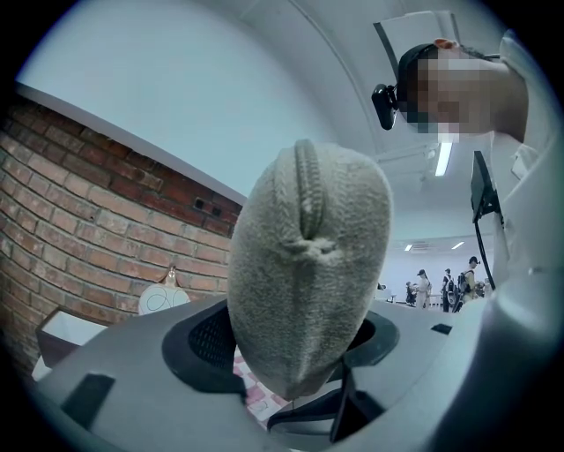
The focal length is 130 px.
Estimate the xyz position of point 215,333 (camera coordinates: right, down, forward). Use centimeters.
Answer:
(-4.0, 6.4, 6.5)

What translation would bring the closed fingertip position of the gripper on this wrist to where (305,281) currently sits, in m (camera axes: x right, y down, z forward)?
(0.002, -0.031, -0.055)

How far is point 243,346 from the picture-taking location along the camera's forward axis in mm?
71

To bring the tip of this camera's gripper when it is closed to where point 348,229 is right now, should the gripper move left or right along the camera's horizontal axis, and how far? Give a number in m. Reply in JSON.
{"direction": "right", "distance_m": 0.020}

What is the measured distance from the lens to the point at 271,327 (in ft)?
0.201

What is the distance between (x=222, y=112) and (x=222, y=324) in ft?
2.089

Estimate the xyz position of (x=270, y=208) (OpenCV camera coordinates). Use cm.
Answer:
(-0.5, -0.9, 5.8)

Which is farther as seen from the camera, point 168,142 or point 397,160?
point 397,160

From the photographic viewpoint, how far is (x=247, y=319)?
0.065 meters

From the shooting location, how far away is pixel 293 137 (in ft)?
2.381

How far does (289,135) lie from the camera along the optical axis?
700 mm

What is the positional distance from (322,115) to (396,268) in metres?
4.216

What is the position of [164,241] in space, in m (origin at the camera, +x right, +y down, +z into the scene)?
(-0.399, 0.040, 0.369)

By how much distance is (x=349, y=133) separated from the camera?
4.910ft

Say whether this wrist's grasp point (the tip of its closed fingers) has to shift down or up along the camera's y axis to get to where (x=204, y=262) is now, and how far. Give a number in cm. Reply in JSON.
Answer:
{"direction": "down", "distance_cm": 7.5}

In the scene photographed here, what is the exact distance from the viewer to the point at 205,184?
17.16 inches

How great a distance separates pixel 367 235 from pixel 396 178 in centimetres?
288.1

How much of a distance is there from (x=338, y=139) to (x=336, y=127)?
0.162 m

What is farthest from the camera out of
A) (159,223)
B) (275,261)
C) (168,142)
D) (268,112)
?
(268,112)

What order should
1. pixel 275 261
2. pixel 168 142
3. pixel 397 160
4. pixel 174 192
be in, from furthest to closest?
pixel 397 160, pixel 174 192, pixel 168 142, pixel 275 261

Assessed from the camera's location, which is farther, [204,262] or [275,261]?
[204,262]

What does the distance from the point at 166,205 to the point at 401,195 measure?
344.5 centimetres

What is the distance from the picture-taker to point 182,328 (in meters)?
0.048

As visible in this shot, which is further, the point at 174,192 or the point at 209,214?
the point at 209,214

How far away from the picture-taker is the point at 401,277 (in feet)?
9.643

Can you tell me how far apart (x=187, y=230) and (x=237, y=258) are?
1.598 ft

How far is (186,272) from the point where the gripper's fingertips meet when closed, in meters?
0.478
